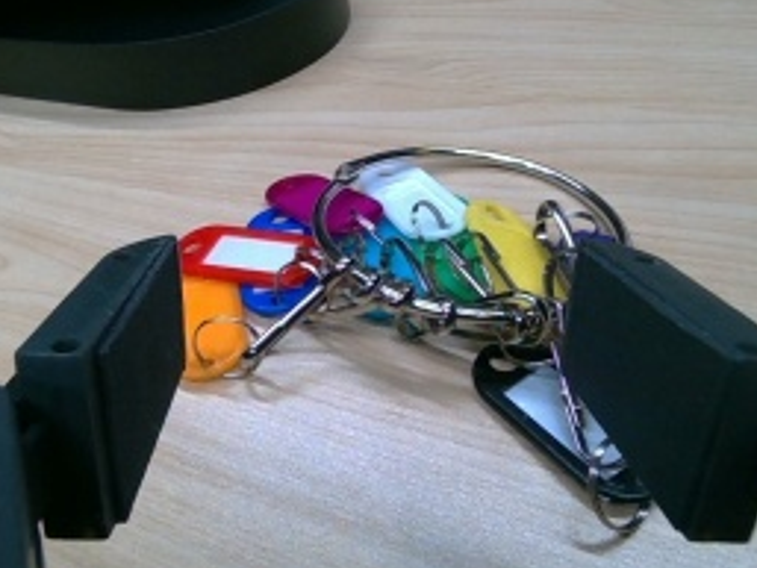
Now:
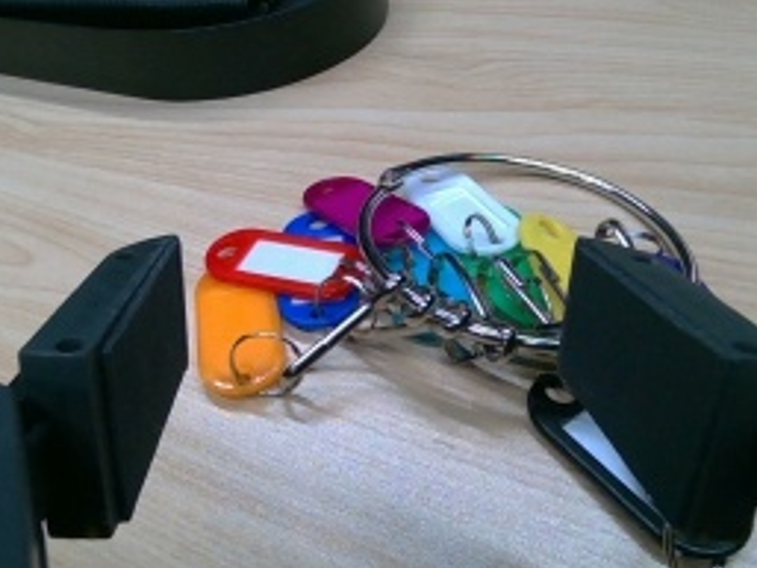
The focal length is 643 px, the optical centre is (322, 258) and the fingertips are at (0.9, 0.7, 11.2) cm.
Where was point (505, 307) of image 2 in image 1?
[450, 285]
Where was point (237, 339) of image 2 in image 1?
[198, 325]
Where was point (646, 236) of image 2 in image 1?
[583, 216]
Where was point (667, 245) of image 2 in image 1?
[604, 224]
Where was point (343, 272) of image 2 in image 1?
[299, 260]
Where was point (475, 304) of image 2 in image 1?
[420, 282]
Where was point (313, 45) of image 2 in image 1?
[277, 52]
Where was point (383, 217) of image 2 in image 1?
[338, 208]
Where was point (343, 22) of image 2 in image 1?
[306, 28]
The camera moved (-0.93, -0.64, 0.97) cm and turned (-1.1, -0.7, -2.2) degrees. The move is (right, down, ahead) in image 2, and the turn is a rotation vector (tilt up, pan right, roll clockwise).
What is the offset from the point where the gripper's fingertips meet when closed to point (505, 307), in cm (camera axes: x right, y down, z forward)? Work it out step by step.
In image 1: (450, 285)
Lens distortion: small
Corrected for the turn = (450, 285) rotated by (1.1, 0.7, 2.2) degrees = (457, 278)
Shift in x = 457 - 505 = -48 px
Pixels from centre = 457 - 322 = 135 px
Depth = (focal length · move right - pixels from centre · move ahead) / shift = (643 · (-0.93) - 135 · 0.97) / (-48) = (-597.99 - 130.95) / (-48) = -728.94 / (-48) = 15.2 cm
Right of the camera = (x - centre x) · depth / focal length = (505 - 322) · 15.2 / 643 = 4.3 cm
Down from the camera = (y - centre y) · depth / focal length = (307 - 258) · 15.2 / 643 = 1.2 cm
Offset = (right, down, depth) - fingertips = (4.3, 1.2, 15.2) - (0.9, 0.7, 11.2) = (3.4, 0.5, 4.0) cm
Would closing now pinch that exact spot? no
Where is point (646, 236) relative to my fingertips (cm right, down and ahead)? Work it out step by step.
In image 1: (583, 216)
Lens distortion: small
Corrected for the turn = (583, 216) rotated by (1.1, 0.7, 2.2) degrees = (594, 214)
Shift in x = 594 - 646 = -52 px
Pixels from centre = 594 - 322 = 272 px
Depth = (focal length · move right - pixels from centre · move ahead) / shift = (643 · (-0.93) - 272 · 0.97) / (-52) = (-597.99 - 263.84) / (-52) = -861.83 / (-52) = 16.6 cm
Right of the camera = (x - centre x) · depth / focal length = (646 - 322) · 16.6 / 643 = 8.4 cm
Down from the camera = (y - centre y) · depth / focal length = (236 - 258) · 16.6 / 643 = -0.6 cm
Offset = (right, down, depth) - fingertips = (8.4, -0.6, 16.6) - (0.9, 0.7, 11.2) = (7.5, -1.3, 5.4) cm
Would closing now pinch that exact spot? no
